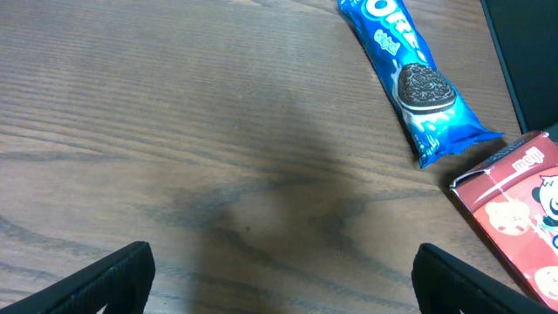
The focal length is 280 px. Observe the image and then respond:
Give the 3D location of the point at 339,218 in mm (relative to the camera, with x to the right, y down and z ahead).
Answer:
(41, 43, 200)

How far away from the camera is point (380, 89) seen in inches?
9.81

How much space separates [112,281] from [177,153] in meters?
0.15

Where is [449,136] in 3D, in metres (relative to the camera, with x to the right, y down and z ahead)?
(0.118, -0.015, 0.197)

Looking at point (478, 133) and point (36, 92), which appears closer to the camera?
point (478, 133)

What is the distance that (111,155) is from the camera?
20.9cm

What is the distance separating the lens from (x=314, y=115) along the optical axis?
0.23 m

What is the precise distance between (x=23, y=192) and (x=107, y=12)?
0.18m

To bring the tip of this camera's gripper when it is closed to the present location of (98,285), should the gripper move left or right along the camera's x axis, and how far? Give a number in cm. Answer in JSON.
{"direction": "left", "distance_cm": 4.4}

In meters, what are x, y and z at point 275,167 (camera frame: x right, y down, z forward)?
(-0.004, 0.007, 0.213)

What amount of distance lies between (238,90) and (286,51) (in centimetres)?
6.1

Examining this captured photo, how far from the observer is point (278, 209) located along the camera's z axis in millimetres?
200

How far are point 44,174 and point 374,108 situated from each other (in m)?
0.26

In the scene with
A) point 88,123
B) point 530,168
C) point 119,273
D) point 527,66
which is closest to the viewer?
point 119,273

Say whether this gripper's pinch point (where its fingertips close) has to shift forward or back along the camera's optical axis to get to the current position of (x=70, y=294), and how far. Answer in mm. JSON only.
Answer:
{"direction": "back", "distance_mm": 34}

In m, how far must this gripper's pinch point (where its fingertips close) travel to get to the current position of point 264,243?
0.10

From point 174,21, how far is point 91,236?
0.663 ft

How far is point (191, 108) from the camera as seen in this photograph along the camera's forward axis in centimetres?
23.0

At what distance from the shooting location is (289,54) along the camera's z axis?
259 mm

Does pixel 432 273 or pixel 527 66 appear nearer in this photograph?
pixel 432 273

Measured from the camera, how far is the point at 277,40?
266 millimetres

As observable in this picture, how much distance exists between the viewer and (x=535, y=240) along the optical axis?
6.55 inches

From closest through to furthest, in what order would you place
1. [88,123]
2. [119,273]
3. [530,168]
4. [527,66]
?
[119,273]
[530,168]
[88,123]
[527,66]

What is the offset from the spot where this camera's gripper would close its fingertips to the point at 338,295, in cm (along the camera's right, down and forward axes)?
(3.8, 5.4, 8.4)

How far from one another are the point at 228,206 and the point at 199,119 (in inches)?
2.99

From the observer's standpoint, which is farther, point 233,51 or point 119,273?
point 233,51

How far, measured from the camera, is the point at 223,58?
0.831ft
